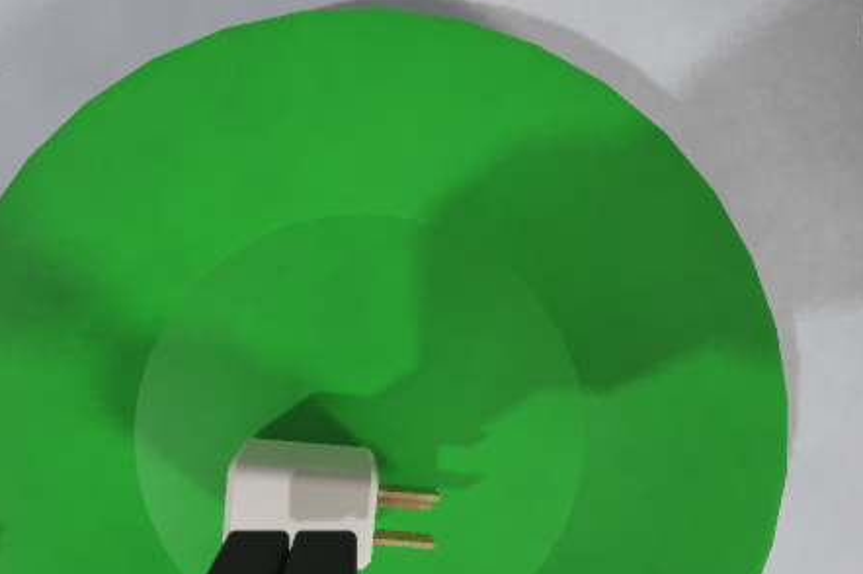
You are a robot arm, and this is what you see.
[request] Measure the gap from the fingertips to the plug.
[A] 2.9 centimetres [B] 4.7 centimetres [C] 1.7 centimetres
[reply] C
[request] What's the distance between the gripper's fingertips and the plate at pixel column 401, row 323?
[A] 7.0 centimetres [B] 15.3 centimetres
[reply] A
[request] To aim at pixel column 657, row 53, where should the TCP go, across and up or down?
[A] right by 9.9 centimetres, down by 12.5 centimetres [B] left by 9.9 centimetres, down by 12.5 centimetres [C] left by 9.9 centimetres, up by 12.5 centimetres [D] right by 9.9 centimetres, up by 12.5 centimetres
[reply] D
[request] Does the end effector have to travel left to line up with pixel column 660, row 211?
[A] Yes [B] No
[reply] B
